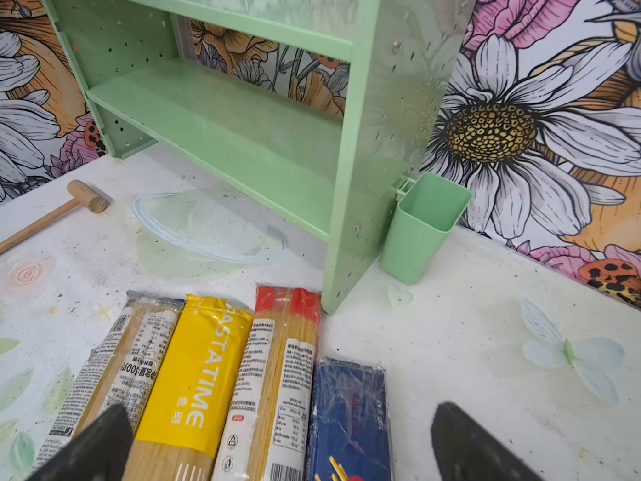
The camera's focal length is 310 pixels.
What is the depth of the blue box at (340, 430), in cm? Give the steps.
Physical size ≈ 6.8 cm
Edges: (309, 430), (388, 430)
Apparent size = 388 - 309 = 79 px
Depth = focal length × physical size / apparent size = 310 × 6.8 / 79 = 26.7 cm
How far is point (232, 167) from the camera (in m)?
0.364
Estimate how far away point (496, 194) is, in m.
0.448
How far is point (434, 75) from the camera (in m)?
0.289
